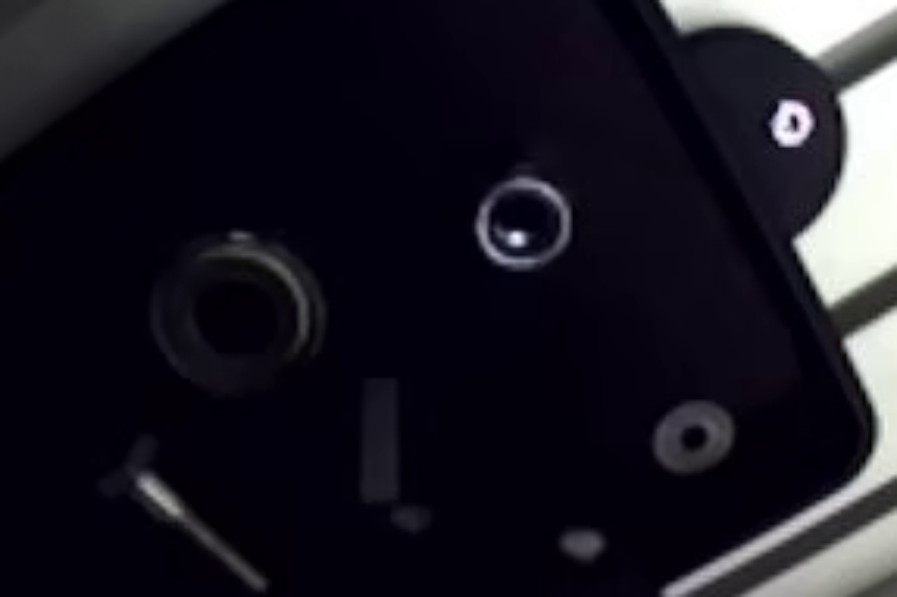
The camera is 222mm above the table.
